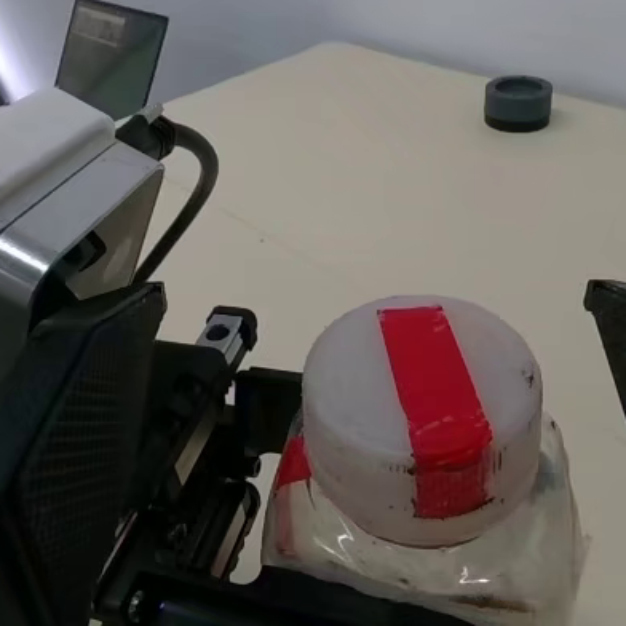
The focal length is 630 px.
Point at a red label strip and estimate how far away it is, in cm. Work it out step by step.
Pixel: (451, 430)
Edge pixels: (422, 307), (461, 513)
Size in pixels = √((461 - 422)² + (513 - 307)²) = 210 px
Actual size ≈ 2.9 cm
Depth = focal length × actual size / size in pixels = 630 × 2.9 / 210 = 8.7 cm
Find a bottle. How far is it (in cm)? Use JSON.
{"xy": [422, 491], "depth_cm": 8.1}
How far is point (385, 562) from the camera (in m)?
0.09
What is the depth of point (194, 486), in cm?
13.9
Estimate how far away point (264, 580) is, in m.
0.11
